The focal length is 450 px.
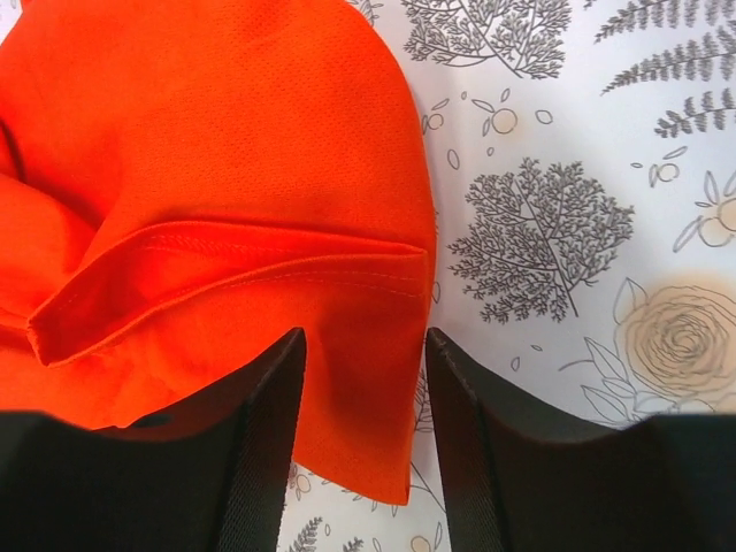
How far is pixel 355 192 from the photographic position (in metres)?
0.157

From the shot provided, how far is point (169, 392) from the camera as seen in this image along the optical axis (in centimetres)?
19.1

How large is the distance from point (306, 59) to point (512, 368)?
5.14 inches

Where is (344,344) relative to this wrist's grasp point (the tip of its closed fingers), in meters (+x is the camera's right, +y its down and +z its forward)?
(-0.007, 0.004, 0.016)

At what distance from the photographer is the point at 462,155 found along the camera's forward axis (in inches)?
6.74

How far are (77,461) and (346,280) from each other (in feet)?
0.410

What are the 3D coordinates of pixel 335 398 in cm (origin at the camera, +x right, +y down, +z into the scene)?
(-1.2, 4.3, 16.7)

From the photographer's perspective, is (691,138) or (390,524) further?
(390,524)

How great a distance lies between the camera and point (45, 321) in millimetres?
176

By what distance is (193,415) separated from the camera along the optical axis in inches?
3.08

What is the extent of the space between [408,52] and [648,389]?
0.152 m

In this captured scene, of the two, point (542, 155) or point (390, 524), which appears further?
point (390, 524)

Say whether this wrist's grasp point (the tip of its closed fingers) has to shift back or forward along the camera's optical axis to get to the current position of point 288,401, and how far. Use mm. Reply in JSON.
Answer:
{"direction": "back", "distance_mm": 30}

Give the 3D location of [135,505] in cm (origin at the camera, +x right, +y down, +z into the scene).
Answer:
(-2.6, 2.5, 5.0)

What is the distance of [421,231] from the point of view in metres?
0.160

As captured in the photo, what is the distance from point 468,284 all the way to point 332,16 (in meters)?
0.104

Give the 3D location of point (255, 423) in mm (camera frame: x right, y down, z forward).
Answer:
(-22, 28, 88)

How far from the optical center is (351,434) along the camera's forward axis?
16.7 cm

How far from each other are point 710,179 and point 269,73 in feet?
0.490

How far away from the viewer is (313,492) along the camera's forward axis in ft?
0.649

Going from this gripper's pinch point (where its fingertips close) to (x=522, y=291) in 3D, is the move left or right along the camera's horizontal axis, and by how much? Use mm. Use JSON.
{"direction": "right", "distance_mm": 58}

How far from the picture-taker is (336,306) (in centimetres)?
16.5

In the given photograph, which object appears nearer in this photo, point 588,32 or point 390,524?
point 588,32

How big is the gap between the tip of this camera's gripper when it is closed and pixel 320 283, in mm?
29

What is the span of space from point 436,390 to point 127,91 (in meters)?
0.160
